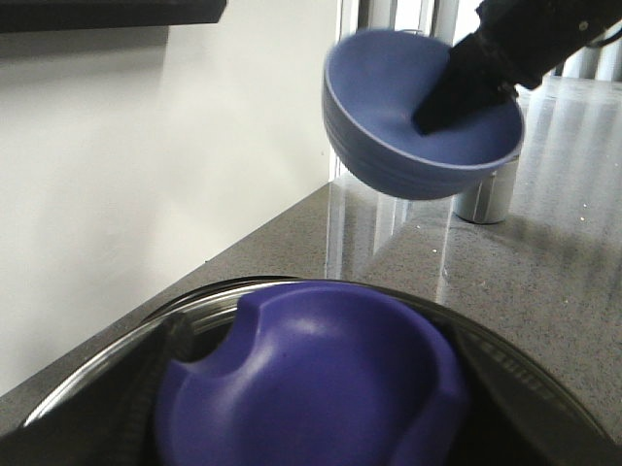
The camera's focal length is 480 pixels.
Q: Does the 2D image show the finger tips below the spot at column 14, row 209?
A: Yes.
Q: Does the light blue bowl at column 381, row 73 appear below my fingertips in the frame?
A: No.
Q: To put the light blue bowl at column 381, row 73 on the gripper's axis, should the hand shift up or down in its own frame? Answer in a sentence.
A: In gripper coordinates, the vertical direction toward the light blue bowl at column 381, row 73 is up.
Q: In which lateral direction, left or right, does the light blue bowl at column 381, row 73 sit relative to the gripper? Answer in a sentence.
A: Relative to the gripper, the light blue bowl at column 381, row 73 is on the right.
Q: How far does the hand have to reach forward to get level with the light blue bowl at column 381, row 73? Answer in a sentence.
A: Counting only the direction the gripper points, the light blue bowl at column 381, row 73 is ahead of the jaw tips by 0.309 meters.
